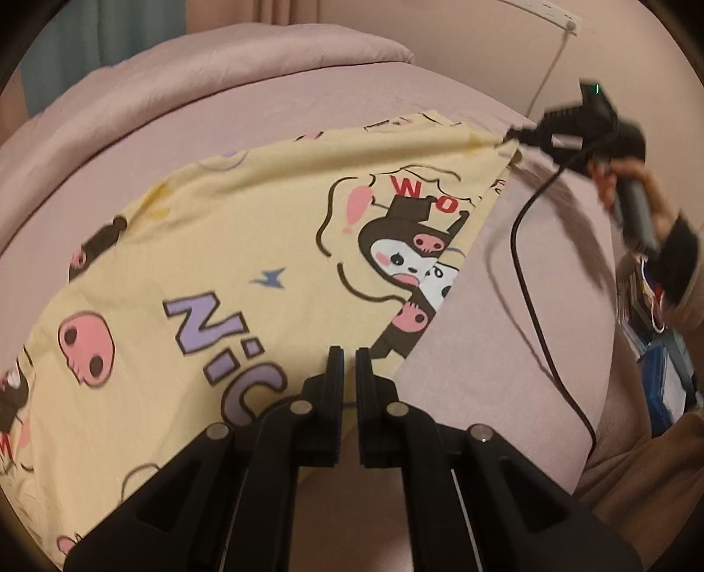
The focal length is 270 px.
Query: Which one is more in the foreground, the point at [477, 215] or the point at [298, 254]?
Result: The point at [298, 254].
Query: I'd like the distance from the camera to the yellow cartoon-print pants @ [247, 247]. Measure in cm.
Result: 15.5 centimeters.
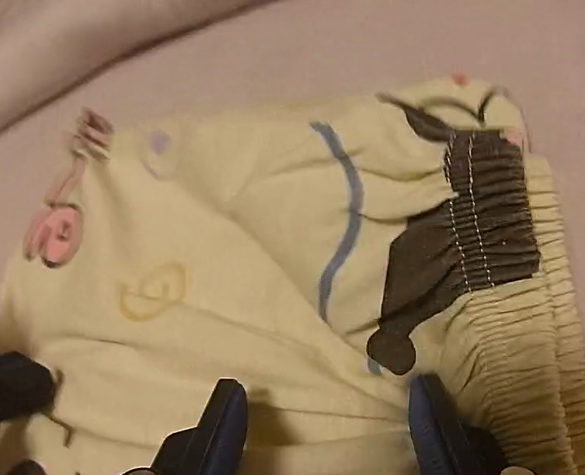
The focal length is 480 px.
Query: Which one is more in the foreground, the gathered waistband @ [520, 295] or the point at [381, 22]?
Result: The gathered waistband @ [520, 295].
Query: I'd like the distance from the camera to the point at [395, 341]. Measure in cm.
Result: 12.4 centimeters.
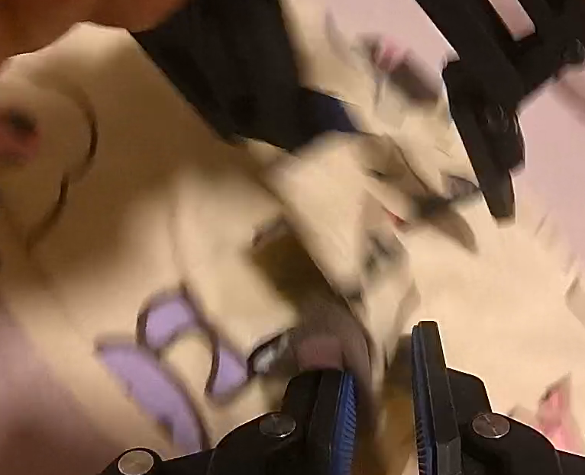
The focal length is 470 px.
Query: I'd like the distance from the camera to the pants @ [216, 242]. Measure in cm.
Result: 15.0 centimeters.
